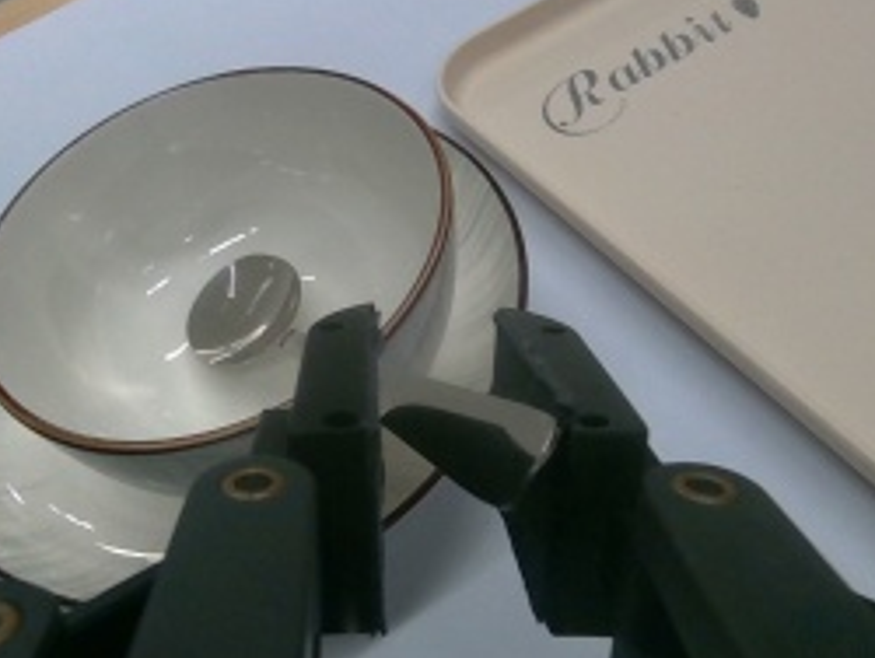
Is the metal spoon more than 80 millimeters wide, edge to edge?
Nope.

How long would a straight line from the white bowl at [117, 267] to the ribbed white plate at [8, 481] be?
About 67 millimeters.

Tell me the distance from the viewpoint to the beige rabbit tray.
About 222 millimeters.

